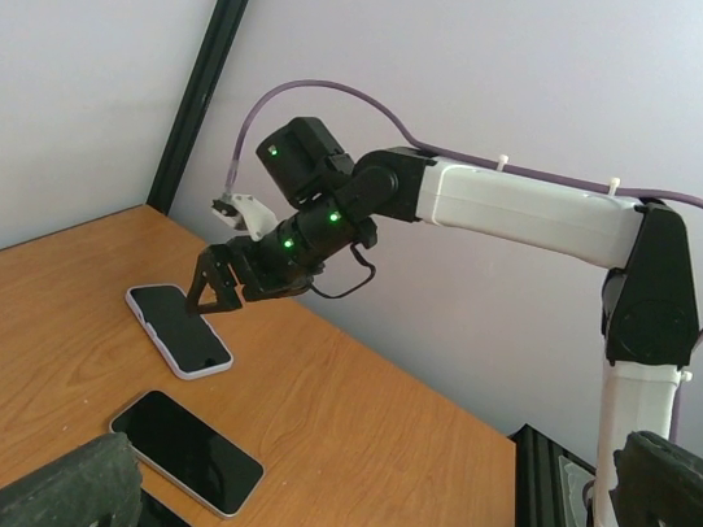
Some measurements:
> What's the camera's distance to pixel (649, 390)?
The camera is separated from pixel (649, 390) by 40.0 centimetres.
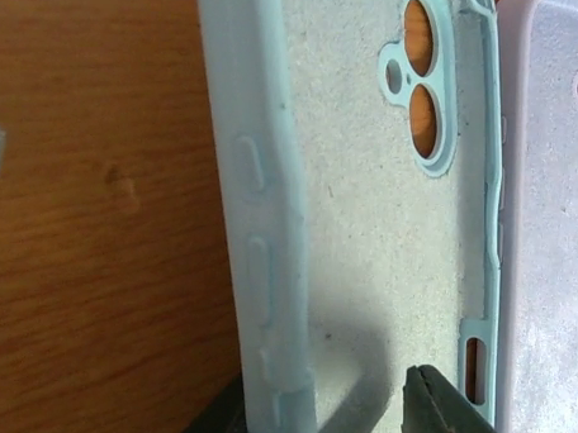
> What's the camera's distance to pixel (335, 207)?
The camera is separated from pixel (335, 207) by 9.0 centimetres.
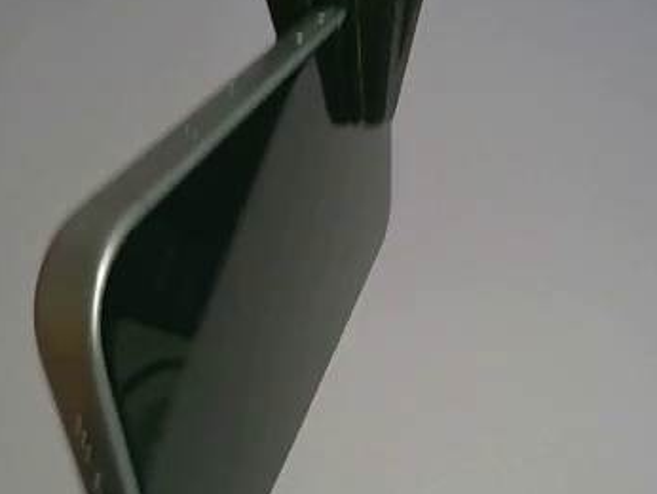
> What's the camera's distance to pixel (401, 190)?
The camera is separated from pixel (401, 190) by 65.9 centimetres.
